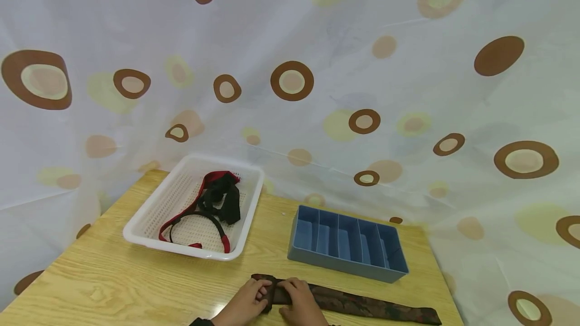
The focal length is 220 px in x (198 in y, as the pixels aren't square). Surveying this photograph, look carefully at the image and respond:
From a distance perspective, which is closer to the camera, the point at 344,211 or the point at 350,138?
the point at 350,138

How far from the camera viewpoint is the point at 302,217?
724 mm

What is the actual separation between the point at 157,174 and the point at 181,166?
128mm

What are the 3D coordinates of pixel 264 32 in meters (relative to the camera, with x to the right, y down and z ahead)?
(-0.041, -0.289, 0.447)

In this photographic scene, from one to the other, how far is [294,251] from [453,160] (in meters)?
0.501

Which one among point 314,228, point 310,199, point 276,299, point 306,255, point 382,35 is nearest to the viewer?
point 382,35

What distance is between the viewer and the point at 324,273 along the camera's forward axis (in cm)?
60.6

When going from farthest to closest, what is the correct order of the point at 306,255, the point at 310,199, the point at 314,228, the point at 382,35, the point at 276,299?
the point at 310,199
the point at 314,228
the point at 306,255
the point at 276,299
the point at 382,35

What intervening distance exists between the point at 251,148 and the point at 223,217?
240 mm

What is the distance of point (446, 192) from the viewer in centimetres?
64.8

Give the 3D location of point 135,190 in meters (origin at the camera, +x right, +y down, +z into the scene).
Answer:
(-0.463, 0.090, 0.694)

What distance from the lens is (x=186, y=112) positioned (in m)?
0.585

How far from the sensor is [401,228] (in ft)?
2.558

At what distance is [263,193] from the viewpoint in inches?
31.03

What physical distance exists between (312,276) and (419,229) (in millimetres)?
446

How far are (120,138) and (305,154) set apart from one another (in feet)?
1.618

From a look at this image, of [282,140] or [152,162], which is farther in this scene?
[152,162]

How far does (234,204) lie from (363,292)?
0.440 metres

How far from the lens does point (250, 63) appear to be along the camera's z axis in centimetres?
49.4

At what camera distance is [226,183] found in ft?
2.396

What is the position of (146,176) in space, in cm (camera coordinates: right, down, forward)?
(-45.4, 4.7, 73.7)

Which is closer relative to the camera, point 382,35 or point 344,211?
point 382,35

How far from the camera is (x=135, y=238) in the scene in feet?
1.604
